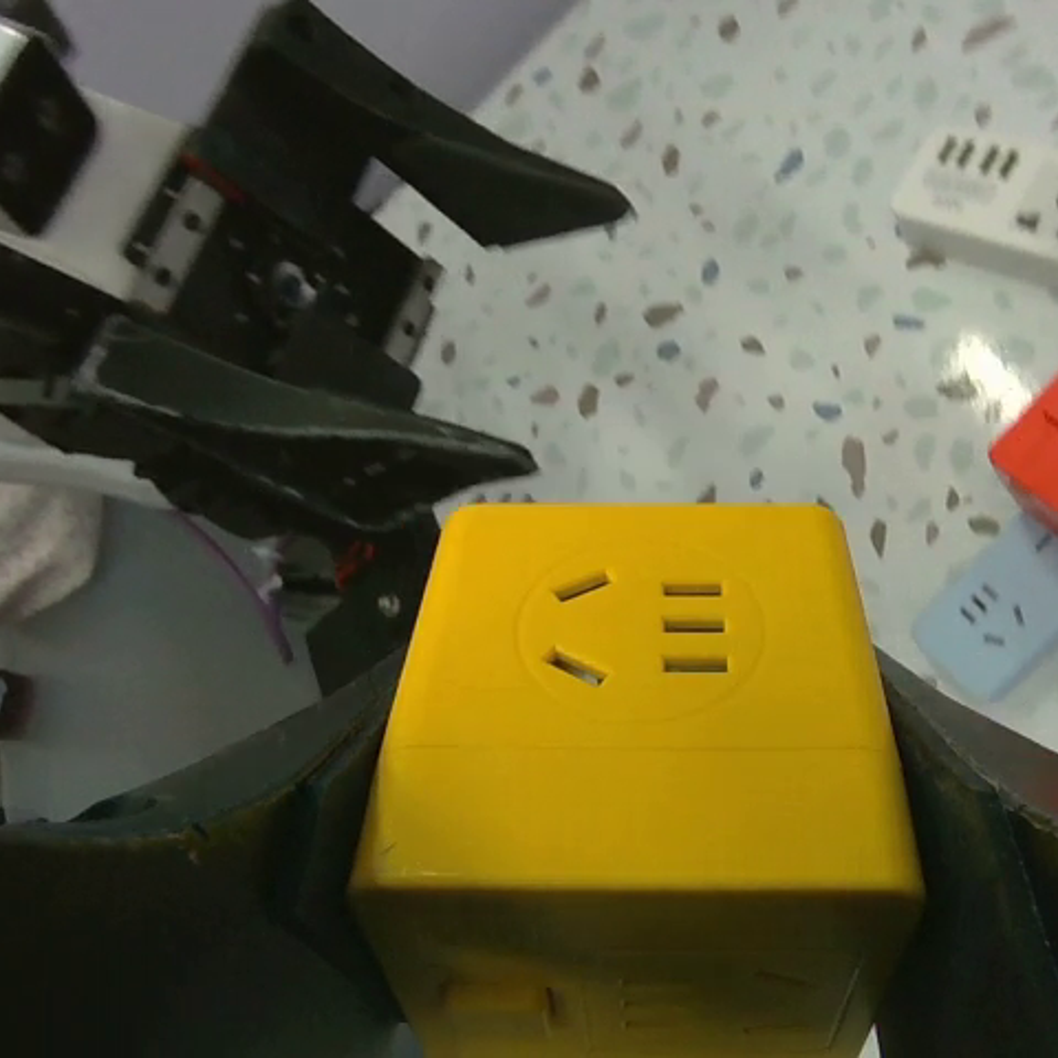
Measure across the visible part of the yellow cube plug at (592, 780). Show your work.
Physical size ~ 5.7 cm
Edges: (375, 780), (902, 780)
Apparent size = 902 - 375 = 527 px
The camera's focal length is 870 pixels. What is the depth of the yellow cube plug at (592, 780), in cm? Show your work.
Depth = focal length * physical size / apparent size = 870 * 5.7 / 527 = 9.4 cm
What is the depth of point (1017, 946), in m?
0.071
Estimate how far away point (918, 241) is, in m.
0.432
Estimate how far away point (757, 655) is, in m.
0.104
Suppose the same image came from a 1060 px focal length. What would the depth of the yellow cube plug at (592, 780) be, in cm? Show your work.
Depth = focal length * physical size / apparent size = 1060 * 5.7 / 527 = 11.5 cm
